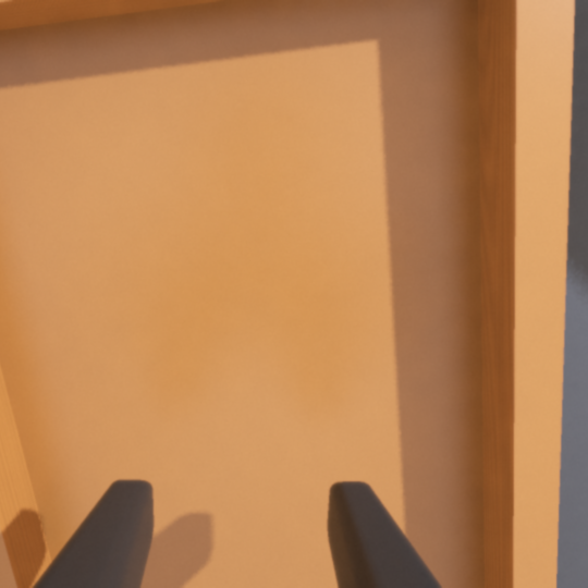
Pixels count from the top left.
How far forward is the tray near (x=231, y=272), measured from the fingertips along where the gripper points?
2 cm
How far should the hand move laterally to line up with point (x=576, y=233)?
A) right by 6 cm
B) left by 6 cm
A
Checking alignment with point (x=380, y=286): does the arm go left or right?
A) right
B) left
A
